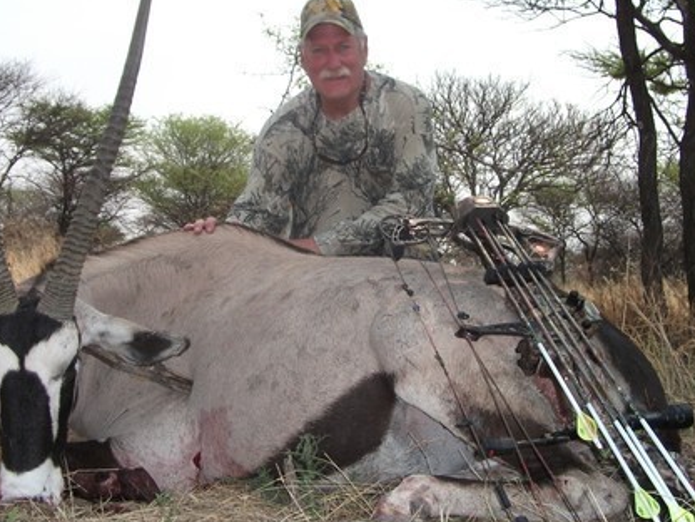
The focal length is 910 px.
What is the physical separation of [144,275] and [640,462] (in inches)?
87.3

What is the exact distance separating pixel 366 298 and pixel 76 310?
102cm

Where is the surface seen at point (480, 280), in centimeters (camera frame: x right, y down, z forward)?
(44, 6, 305)

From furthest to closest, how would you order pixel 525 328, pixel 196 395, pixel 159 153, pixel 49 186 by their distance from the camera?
pixel 159 153
pixel 49 186
pixel 196 395
pixel 525 328

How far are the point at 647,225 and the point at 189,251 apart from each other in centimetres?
459

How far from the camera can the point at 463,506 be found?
248 cm

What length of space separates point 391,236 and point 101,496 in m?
1.28

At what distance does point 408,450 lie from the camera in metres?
2.80

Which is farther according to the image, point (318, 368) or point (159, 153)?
point (159, 153)

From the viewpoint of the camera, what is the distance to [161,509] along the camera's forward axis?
274cm

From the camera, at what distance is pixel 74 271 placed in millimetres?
2938

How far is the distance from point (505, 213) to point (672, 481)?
37.8 inches

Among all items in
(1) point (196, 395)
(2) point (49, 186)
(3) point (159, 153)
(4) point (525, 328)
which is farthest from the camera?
(3) point (159, 153)

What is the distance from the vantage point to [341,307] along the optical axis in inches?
116

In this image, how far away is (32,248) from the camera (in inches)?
303

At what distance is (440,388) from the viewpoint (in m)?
2.66

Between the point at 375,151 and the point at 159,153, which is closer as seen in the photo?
the point at 375,151

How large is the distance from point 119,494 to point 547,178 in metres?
15.8

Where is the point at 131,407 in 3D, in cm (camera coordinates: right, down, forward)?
(-80, 54, 336)

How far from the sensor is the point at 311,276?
3.18m

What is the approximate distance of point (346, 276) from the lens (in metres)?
3.08

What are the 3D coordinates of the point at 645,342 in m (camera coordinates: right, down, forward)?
(1.79, 0.49, 5.51)

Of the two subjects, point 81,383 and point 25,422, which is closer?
point 25,422
